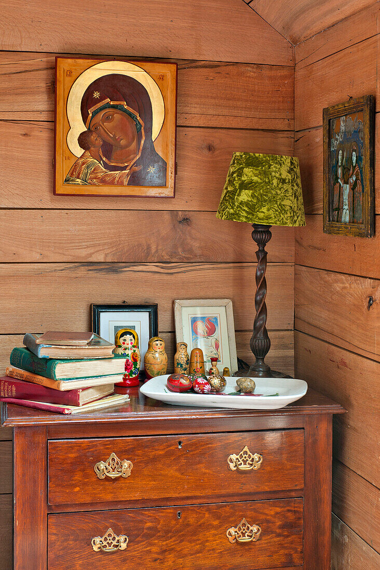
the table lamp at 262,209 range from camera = 2.04 metres.
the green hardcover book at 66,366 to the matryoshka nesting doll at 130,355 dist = 0.27 metres.
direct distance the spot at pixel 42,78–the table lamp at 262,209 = 0.69 metres.
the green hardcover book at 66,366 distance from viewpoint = 1.93 metres.
